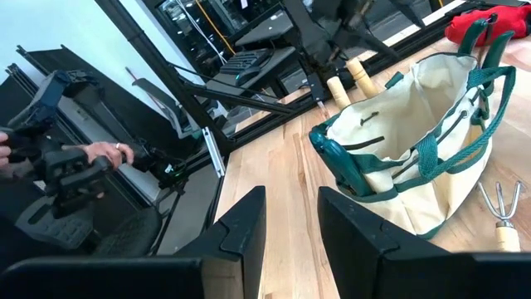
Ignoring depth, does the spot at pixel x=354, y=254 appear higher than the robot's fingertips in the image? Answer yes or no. no
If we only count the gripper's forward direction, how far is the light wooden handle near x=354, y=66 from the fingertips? about 33.2 cm
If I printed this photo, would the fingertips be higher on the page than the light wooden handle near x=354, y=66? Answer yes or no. no
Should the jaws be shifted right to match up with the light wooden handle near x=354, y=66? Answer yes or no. yes
